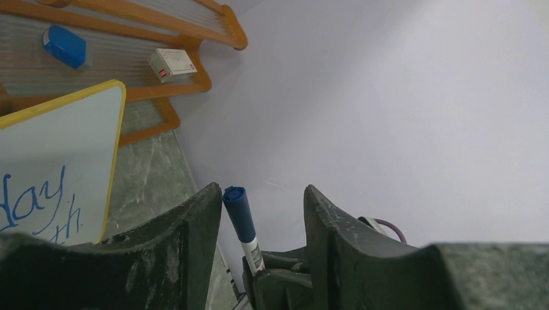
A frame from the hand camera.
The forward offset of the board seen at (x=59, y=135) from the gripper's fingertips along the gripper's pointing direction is 0.090 metres.
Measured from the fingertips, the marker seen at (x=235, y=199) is 0.018 metres away.
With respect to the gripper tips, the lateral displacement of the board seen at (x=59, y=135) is 0.188 metres to the left.
